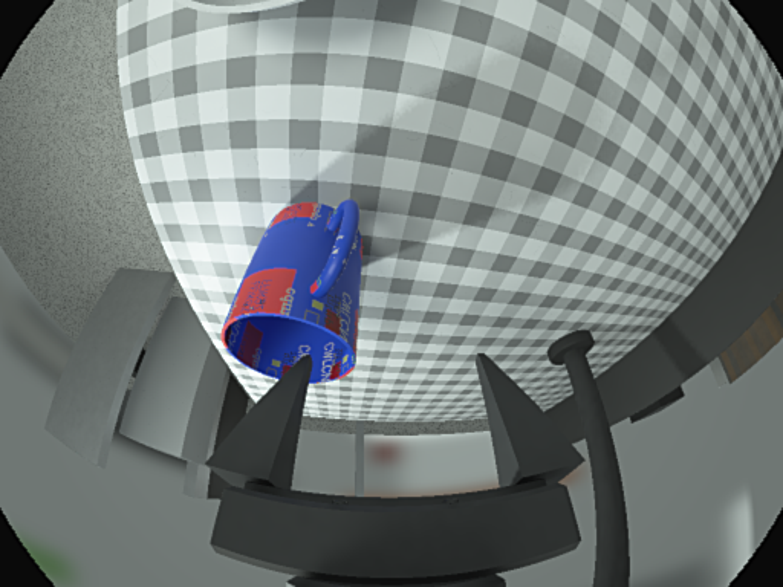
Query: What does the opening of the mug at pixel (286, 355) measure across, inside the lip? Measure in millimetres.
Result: 89
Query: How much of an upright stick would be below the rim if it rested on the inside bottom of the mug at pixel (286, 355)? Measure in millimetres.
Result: 111
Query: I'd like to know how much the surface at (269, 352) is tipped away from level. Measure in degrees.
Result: 90
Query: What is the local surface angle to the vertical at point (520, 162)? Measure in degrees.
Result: 90
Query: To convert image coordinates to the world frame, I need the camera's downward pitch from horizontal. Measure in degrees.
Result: 41
